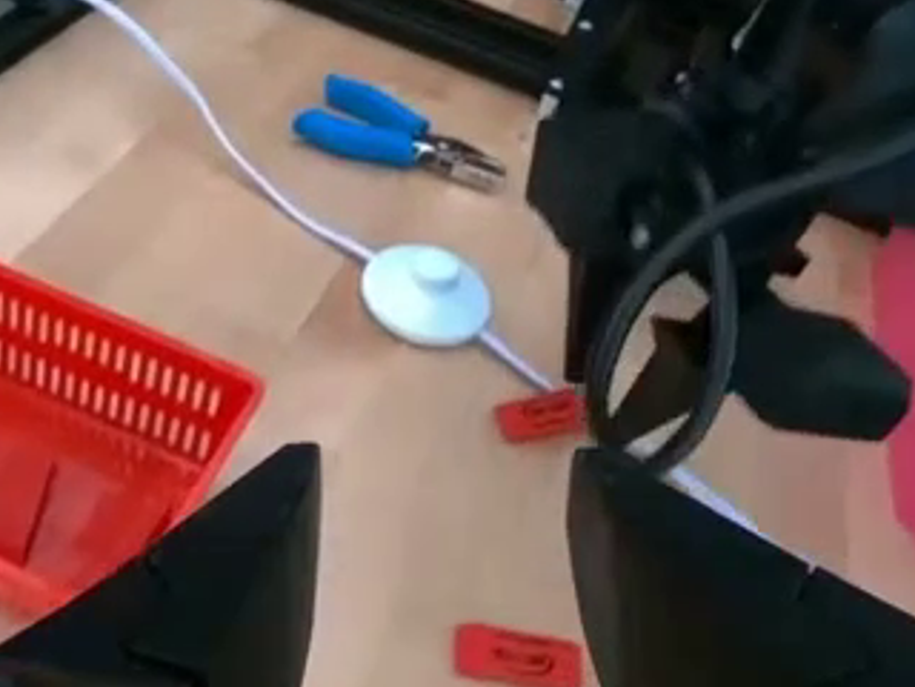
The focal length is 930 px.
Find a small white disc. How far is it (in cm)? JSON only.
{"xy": [424, 296], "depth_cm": 49.0}
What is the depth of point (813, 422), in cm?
30.5
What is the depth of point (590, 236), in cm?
32.3
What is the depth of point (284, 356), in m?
0.456
